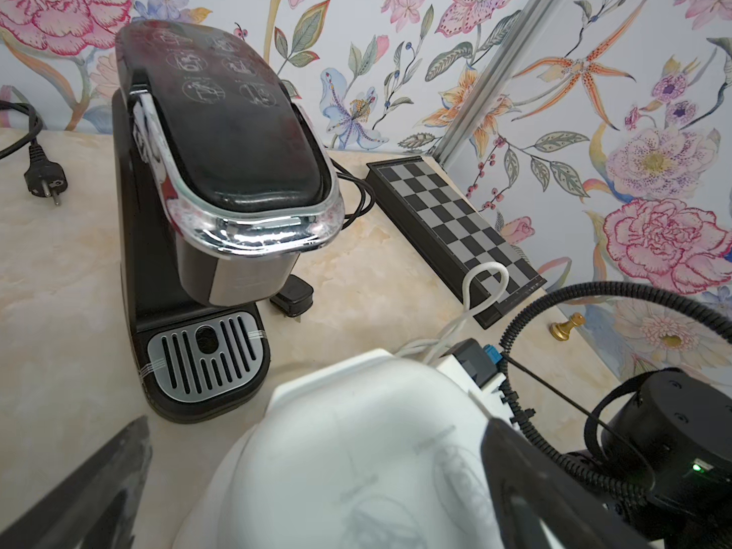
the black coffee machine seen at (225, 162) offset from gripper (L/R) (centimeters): 4 left
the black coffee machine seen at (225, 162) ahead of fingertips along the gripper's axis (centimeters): 10
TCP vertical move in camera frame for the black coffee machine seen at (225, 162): up
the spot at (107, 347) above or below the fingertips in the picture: above
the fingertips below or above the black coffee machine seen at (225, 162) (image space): below
